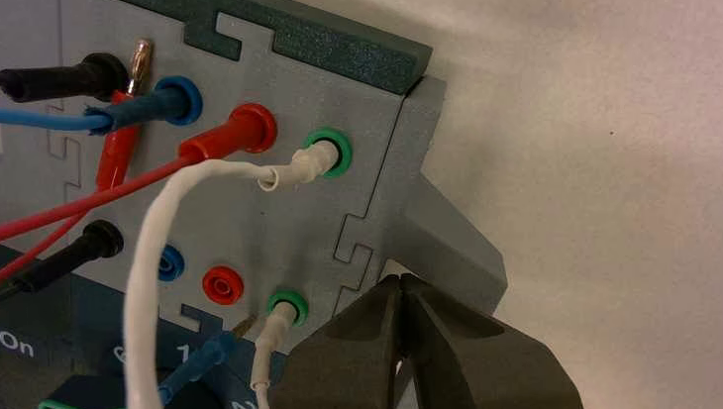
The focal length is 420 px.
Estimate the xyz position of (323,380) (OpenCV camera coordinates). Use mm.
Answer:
(-7, 31, 73)

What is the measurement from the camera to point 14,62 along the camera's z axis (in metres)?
0.133

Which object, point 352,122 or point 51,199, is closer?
point 352,122

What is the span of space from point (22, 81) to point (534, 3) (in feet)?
0.422

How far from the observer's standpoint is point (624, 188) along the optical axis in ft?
0.410

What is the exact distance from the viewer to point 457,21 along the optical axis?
4.75 inches

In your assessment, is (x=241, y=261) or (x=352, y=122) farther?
(x=241, y=261)

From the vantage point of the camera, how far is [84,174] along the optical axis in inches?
5.62

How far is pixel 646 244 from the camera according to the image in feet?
0.422

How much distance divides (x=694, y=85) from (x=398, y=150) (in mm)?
83

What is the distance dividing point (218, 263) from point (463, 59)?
4.05 inches

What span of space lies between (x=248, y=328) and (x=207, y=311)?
0.055ft

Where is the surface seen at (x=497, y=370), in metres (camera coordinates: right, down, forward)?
(0.024, 0.029, 0.073)

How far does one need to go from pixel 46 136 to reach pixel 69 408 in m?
0.101

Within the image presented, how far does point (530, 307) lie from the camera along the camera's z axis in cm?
14.6

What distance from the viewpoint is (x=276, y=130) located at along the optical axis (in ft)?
0.400

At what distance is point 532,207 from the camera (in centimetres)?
13.4

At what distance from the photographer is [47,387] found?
193 mm

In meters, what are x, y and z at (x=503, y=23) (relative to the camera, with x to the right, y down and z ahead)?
(0.040, -0.051, 0.118)

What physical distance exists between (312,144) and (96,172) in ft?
0.252

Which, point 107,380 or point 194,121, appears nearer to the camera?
point 194,121
